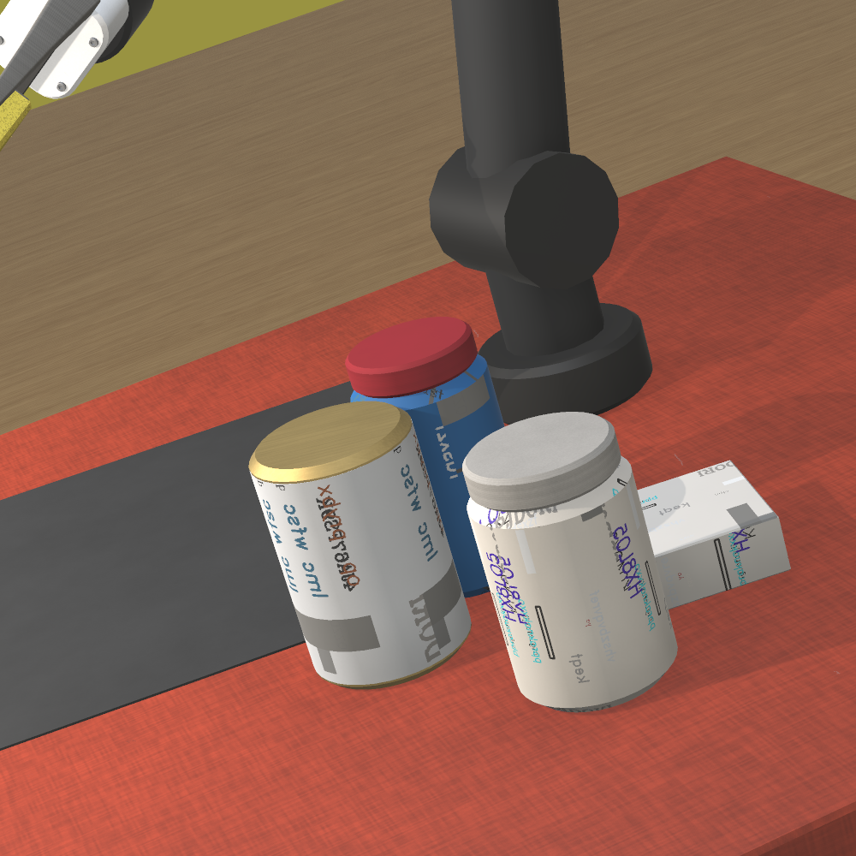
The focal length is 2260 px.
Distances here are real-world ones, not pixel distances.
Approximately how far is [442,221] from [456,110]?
323.7cm

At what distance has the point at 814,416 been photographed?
44.80 inches

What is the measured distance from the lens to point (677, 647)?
3.104ft

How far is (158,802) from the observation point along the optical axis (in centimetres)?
95.7

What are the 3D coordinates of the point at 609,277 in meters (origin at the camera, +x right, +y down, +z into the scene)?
(0.113, -0.094, 1.412)

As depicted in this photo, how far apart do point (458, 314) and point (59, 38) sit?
414 mm

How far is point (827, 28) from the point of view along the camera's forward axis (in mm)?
4231

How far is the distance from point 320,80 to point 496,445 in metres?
4.14

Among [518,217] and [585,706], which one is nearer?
[585,706]

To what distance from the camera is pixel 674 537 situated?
992mm

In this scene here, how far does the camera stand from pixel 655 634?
92.4cm

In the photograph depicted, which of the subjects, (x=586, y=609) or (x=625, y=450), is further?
(x=625, y=450)

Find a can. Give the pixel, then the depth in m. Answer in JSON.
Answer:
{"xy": [361, 544], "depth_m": 0.966}

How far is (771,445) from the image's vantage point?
3.674 feet

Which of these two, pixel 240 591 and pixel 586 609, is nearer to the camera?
pixel 586 609

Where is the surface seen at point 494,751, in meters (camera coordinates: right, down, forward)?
(0.027, 0.132, 0.922)

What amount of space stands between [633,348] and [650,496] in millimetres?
191

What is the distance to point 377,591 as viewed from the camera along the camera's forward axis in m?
0.97
